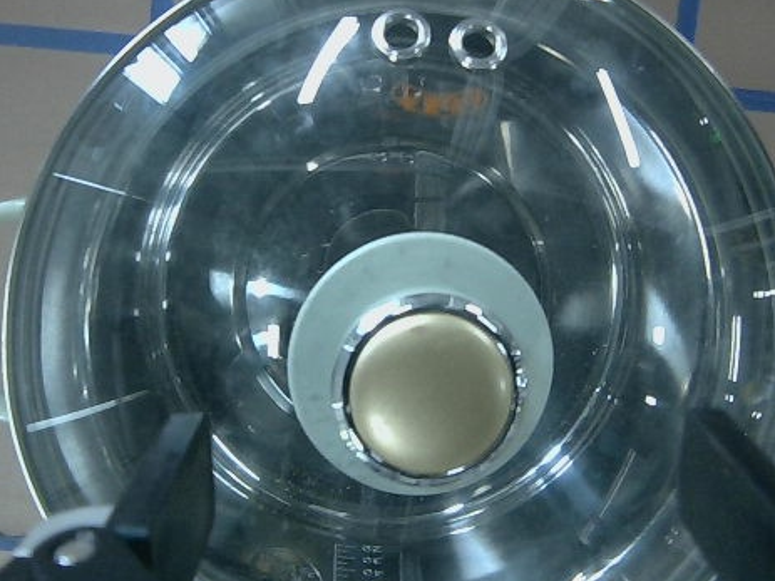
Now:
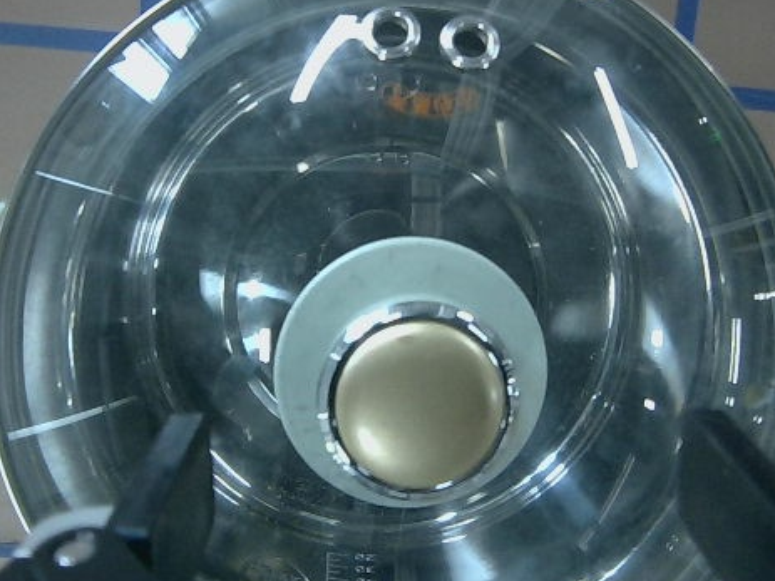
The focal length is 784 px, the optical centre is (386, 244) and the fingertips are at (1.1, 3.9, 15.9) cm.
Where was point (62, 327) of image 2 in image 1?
[79, 320]
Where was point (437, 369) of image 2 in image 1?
[448, 358]
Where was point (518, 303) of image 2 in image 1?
[525, 297]
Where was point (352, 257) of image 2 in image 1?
[364, 251]
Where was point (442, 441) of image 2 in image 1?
[453, 428]
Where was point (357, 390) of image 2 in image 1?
[370, 379]
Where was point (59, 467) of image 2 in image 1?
[75, 458]
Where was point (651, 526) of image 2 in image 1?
[652, 518]
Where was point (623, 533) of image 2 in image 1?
[625, 523]
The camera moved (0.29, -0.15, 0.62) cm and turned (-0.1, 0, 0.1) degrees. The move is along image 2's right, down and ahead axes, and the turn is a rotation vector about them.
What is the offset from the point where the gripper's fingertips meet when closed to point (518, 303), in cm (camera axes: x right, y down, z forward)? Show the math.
In image 1: (525, 297)
Lens distortion: small
Without the rotation = (525, 297) rotated by (0.1, 0, -0.1) degrees = (525, 295)
Parallax in y = 295 - 303 = -8 px, too small to triangulate
Depth by eye ≈ 18.8 cm
Right of the camera = (x - centre x) × depth / focal length = (518 - 386) × 18.8 / 784 = 3.2 cm
Down from the camera = (y - centre y) × depth / focal length = (303 - 244) × 18.8 / 784 = 1.4 cm
Offset = (right, down, depth) - fingertips = (3.2, 1.4, 18.8) - (1.1, 3.9, 15.9) = (2.1, -2.5, 2.9) cm
Between the fingers? no
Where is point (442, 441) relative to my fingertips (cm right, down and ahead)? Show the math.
In image 1: (453, 428)
Lens distortion: small, but the parallax is too slight for a reliable depth
Depth by eye ≈ 17.0 cm
Right of the camera = (x - centre x) × depth / focal length = (442 - 386) × 17.0 / 784 = 1.2 cm
Down from the camera = (y - centre y) × depth / focal length = (441 - 244) × 17.0 / 784 = 4.3 cm
Offset = (right, down, depth) - fingertips = (1.2, 4.3, 17.0) - (1.1, 3.9, 15.9) = (0.1, 0.4, 1.1) cm
Between the fingers? maybe
